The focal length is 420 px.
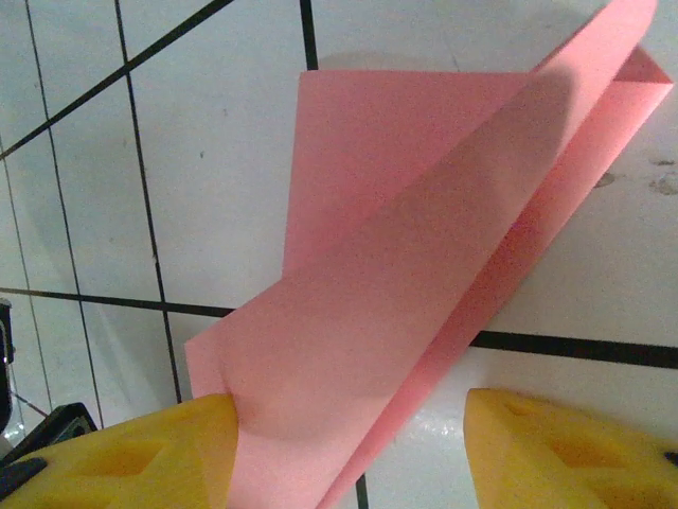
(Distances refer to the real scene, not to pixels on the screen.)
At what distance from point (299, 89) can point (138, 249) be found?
0.384 ft

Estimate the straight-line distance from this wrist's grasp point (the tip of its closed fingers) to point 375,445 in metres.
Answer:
0.024

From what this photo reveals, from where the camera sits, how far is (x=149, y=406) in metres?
0.206

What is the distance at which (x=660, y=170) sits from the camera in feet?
0.223

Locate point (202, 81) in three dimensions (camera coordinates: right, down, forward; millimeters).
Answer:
(-46, -60, 140)

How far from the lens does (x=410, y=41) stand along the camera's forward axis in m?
0.092

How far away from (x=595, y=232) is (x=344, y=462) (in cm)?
7.8

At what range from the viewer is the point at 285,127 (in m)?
0.119

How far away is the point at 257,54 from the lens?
122 millimetres

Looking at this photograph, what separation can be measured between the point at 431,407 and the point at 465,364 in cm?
1.6

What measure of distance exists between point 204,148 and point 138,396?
0.458 ft

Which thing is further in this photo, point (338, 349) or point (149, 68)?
point (149, 68)

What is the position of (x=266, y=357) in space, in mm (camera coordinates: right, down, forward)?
(-18, 24, 102)

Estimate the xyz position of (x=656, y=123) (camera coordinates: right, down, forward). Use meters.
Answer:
(0.052, -0.022, 0.067)

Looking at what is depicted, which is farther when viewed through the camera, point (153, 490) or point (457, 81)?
point (457, 81)

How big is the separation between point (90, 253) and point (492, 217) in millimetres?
219

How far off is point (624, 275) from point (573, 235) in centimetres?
1.1

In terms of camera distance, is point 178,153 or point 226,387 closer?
point 226,387

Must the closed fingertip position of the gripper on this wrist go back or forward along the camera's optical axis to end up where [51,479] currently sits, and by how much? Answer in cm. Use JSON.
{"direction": "back", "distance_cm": 3.3}

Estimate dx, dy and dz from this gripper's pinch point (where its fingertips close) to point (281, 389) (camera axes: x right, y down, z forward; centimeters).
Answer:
(-1.6, -0.3, 0.8)

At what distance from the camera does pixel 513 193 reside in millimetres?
74

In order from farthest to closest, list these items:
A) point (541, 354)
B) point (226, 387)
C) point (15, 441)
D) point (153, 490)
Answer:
point (15, 441)
point (226, 387)
point (541, 354)
point (153, 490)

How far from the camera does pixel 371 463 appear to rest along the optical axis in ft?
0.383

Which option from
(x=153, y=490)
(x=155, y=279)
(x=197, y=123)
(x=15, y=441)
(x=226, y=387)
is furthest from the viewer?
(x=15, y=441)

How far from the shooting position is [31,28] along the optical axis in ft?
0.753

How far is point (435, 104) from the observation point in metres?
0.089

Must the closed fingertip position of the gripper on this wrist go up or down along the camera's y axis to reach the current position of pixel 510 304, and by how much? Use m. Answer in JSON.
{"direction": "up", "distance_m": 0.025}
